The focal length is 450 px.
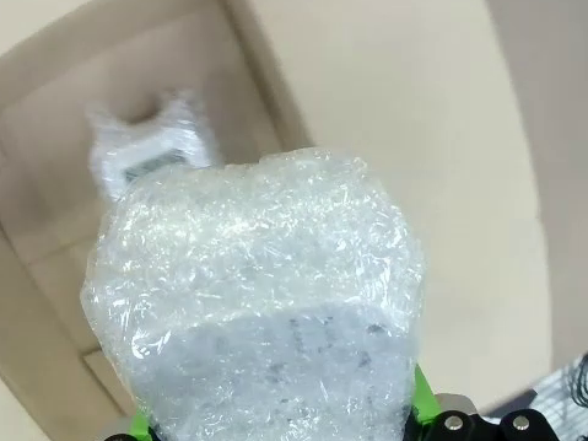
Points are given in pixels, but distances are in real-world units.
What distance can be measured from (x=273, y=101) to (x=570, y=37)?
0.287 meters

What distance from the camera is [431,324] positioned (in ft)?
0.876

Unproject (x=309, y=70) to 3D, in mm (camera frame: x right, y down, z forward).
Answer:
(9, -74, 212)

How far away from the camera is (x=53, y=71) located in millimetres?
269

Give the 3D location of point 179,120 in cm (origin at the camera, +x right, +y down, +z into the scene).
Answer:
(-6.9, -6.2, 26.2)

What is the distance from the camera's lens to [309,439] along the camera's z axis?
11.0 centimetres

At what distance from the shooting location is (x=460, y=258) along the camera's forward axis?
0.254 metres

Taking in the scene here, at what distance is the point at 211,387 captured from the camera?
0.320ft

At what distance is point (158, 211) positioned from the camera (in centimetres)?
9.5

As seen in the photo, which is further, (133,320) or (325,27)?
(325,27)

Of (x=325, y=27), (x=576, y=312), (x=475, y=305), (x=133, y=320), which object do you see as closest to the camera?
(x=133, y=320)

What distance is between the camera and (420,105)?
0.223 m

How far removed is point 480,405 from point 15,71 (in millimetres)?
396

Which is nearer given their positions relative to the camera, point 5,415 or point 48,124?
point 5,415

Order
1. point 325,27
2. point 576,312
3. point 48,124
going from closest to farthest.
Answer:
point 325,27 < point 48,124 < point 576,312

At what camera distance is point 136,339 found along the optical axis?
0.091m

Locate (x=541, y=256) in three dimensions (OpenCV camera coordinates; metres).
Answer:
(0.164, 0.021, 0.262)

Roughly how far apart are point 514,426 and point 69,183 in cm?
32.6

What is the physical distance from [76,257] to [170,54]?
177 millimetres

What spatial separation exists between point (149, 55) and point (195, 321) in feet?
0.847

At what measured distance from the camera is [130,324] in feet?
0.297

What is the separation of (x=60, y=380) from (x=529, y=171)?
1.231 ft

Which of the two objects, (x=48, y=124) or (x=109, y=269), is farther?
(x=48, y=124)
